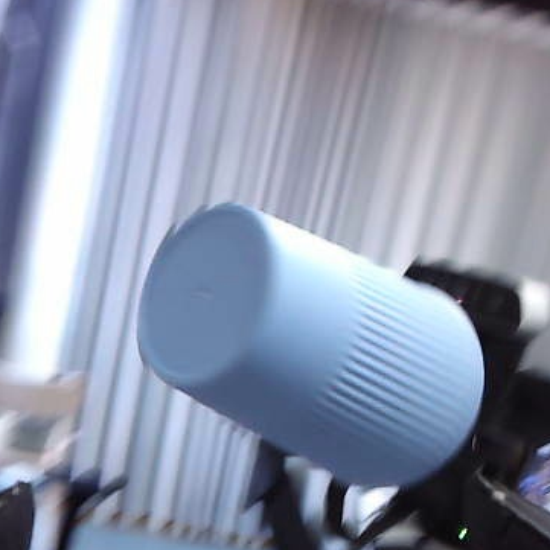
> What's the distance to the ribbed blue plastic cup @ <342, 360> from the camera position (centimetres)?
Maybe 23.3 cm.
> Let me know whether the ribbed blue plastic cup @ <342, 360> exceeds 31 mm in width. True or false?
true
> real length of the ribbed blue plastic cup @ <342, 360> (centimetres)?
My estimate is 13.2 cm.
